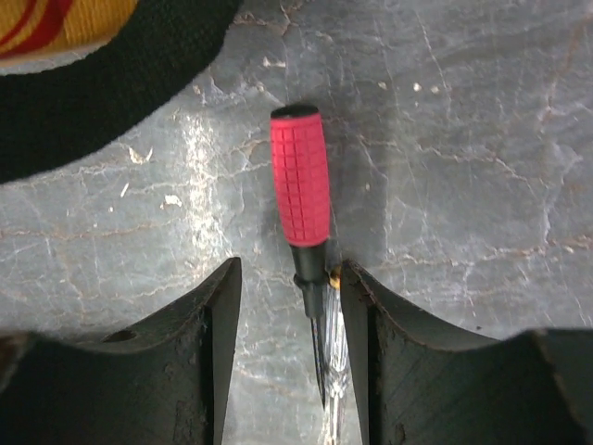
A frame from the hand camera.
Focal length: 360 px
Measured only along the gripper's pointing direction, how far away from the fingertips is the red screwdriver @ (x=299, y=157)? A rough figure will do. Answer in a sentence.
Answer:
That'd be 25 mm.
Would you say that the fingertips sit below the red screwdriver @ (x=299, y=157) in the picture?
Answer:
Yes.
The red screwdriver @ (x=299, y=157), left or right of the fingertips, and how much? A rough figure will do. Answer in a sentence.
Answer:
It comes to 4 mm right.
